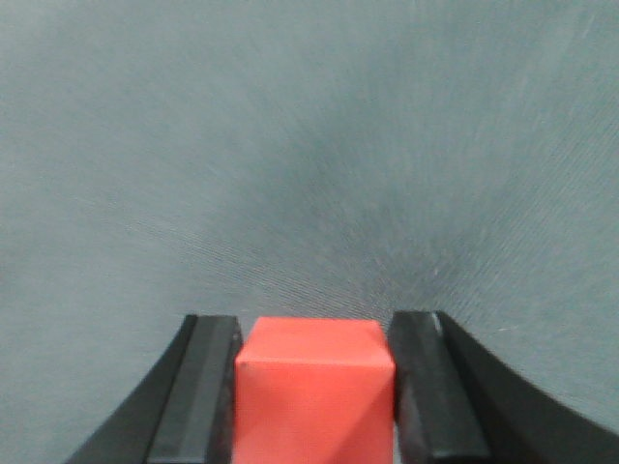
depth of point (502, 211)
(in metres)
0.242 m

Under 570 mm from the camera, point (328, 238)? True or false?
true

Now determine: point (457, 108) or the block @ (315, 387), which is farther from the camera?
point (457, 108)

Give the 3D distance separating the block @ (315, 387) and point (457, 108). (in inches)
7.9 in

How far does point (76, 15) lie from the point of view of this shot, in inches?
12.2 in

